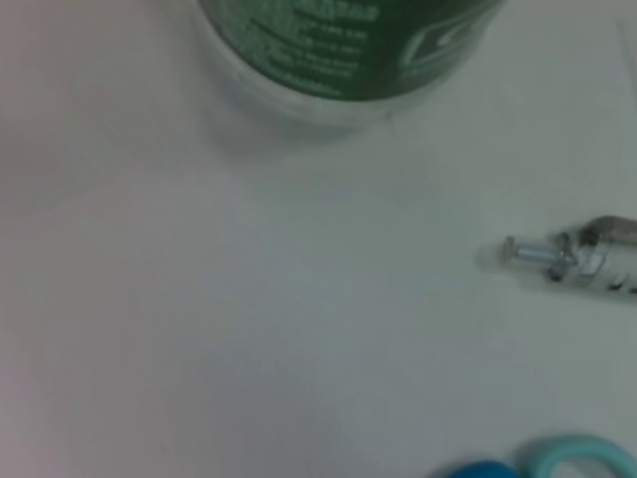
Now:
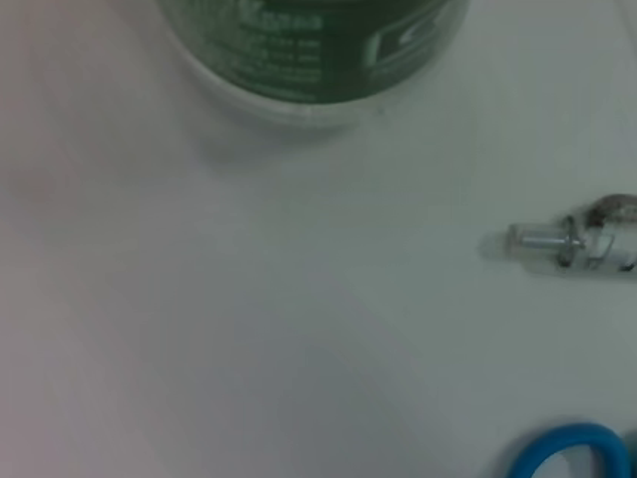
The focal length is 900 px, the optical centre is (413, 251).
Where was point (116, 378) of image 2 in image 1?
[108, 356]
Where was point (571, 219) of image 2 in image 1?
[565, 236]
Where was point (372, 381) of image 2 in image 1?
[363, 378]
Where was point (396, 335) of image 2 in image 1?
[389, 335]
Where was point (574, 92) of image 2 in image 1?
[575, 115]
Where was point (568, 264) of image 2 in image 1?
[559, 279]
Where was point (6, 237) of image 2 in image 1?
[9, 207]
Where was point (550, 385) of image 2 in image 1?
[534, 395]
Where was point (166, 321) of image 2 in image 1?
[164, 304]
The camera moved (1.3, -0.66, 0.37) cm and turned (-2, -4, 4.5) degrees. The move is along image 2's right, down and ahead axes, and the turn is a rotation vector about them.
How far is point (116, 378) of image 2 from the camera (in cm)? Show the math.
Match in image 1: (108, 356)
Lens distortion: small
With the camera's turn undone = (108, 356) rotated by (2, 4, -4.5) degrees = (185, 343)
Disparity in x = 185 - 116 = 69 px
Pixels from centre = 185 - 413 = -228 px
Depth = (focal length · move right - pixels from centre · move ahead) / disparity = (900 · 1.3 - (-228) · 0.37) / 69 = (1170 - (-84.36)) / 69 = 1254.36 / 69 = 18.2 cm
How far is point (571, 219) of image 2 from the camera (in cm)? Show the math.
Match in image 1: (565, 236)
Lens distortion: small
With the camera's turn undone = (565, 236) rotated by (2, 4, -4.5) degrees = (628, 190)
Disparity in x = 628 - 571 = 57 px
Pixels from centre = 628 - 413 = 215 px
Depth = (focal length · move right - pixels from centre · move ahead) / disparity = (900 · 1.3 - 215 · 0.37) / 57 = (1170 - 79.55) / 57 = 1090.45 / 57 = 19.1 cm
